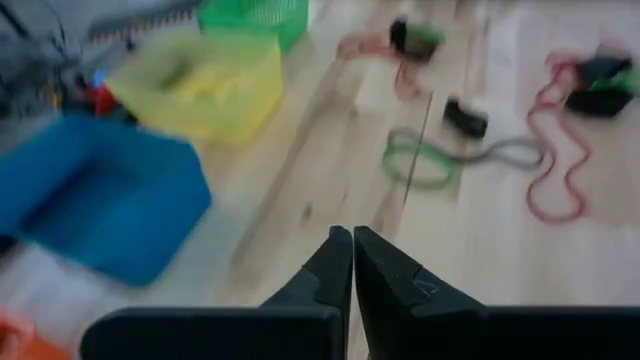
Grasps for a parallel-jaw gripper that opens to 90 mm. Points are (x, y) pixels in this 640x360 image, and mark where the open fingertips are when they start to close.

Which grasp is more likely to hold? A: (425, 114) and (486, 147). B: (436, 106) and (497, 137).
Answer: B

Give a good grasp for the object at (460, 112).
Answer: [[425, 113], [505, 134]]

